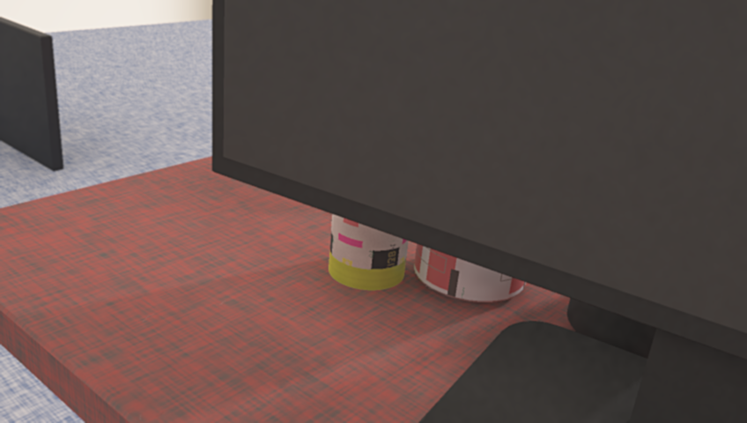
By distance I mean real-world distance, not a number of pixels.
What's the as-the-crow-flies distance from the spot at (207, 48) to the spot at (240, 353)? 460.6 cm
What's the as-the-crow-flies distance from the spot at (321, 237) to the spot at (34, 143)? 247.6 cm
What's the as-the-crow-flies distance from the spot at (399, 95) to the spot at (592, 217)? 10.1 cm
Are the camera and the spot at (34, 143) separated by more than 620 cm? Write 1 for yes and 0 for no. 0
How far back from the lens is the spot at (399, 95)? 32.9 cm
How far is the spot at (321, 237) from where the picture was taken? 51.9 cm
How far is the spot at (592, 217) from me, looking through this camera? 29.7 cm
